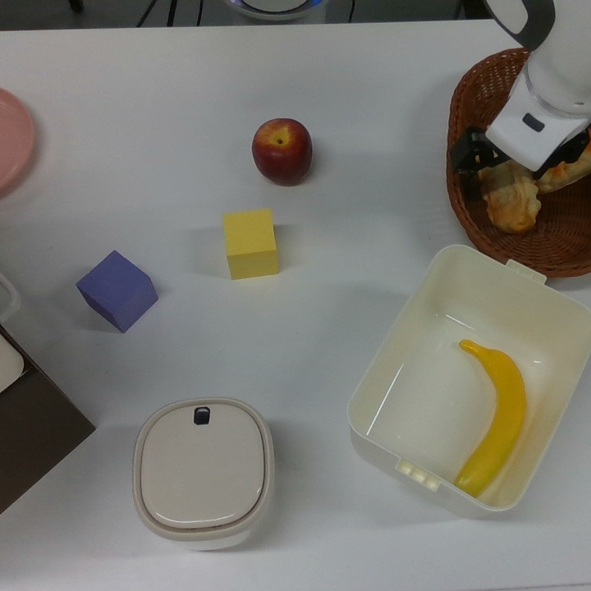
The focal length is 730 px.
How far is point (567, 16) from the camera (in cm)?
61.3
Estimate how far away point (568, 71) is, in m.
0.644
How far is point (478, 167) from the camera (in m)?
0.854
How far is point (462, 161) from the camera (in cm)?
83.6
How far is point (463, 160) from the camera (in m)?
0.833
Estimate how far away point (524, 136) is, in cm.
70.2
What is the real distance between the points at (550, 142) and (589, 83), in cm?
7.2
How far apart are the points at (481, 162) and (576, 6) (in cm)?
26.0
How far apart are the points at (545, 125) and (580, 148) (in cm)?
15.7
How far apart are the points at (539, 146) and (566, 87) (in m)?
0.060
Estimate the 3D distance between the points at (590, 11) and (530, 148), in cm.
14.3
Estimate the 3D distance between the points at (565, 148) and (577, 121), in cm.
17.4
